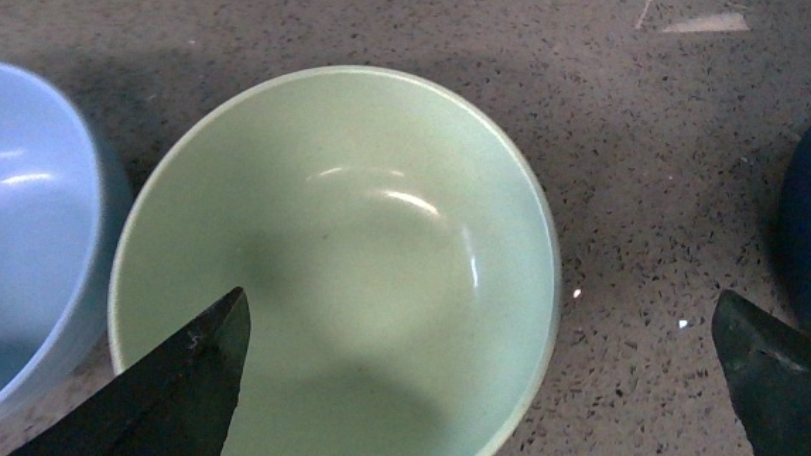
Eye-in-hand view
Question: What horizontal direction, left or right, takes the green bowl seen at (377, 219) to the blue bowl seen at (51, 195) in this picture?
Answer: Left

Question: Moving forward 2 inches, would the gripper's fingertips stop short of the blue bowl seen at (51, 195)?
Answer: Yes

